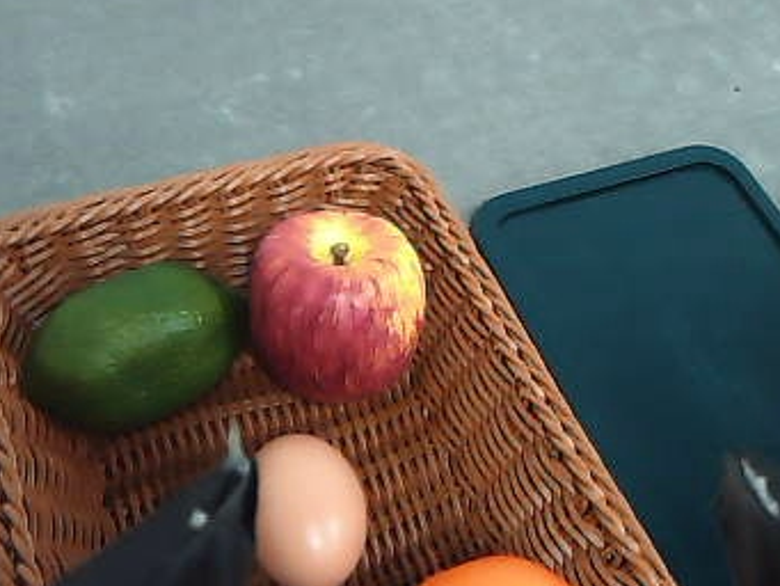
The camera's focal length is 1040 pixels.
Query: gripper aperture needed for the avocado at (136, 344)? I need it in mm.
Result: It measures about 54mm.
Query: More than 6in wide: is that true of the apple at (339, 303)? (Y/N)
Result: N
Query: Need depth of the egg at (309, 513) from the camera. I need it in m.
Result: I'd estimate 0.365m.
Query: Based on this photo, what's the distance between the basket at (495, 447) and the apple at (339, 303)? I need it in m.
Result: Looks like 0.085m.
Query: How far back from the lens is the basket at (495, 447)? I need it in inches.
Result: 16.2in.
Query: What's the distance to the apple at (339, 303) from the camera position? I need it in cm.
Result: About 38.8cm from the camera.
